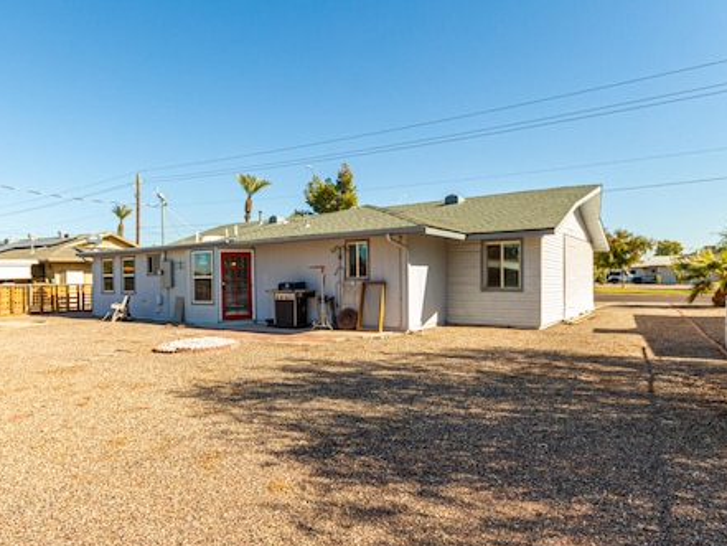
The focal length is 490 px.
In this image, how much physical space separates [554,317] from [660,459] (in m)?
11.1

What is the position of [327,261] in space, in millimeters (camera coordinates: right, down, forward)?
(-1056, -306, 13536)

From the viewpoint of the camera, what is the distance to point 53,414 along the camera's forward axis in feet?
16.1

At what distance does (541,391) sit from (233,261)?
34.8ft

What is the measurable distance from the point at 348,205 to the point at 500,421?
26952 millimetres

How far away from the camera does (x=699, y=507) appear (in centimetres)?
330

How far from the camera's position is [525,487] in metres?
3.52

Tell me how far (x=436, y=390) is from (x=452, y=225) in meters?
8.93

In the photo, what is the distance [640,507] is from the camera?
326 centimetres

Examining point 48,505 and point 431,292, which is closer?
point 48,505

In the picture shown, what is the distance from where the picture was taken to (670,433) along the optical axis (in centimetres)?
486

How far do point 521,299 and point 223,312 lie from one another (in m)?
8.57

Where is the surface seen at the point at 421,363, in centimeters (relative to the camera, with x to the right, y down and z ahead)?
(94, 155, 843)

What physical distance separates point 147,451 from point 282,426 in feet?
4.32

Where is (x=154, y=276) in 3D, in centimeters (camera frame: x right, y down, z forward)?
(-737, 12, 1643)

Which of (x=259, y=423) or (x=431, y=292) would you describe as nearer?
(x=259, y=423)

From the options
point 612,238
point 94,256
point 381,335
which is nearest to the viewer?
point 381,335

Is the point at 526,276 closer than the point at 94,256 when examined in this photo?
Yes

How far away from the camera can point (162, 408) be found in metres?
5.30

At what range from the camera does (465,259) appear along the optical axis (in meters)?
14.4

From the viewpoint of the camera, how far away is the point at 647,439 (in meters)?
4.64

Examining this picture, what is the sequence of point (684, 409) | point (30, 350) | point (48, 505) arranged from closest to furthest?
1. point (48, 505)
2. point (684, 409)
3. point (30, 350)

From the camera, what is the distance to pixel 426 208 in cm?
1793
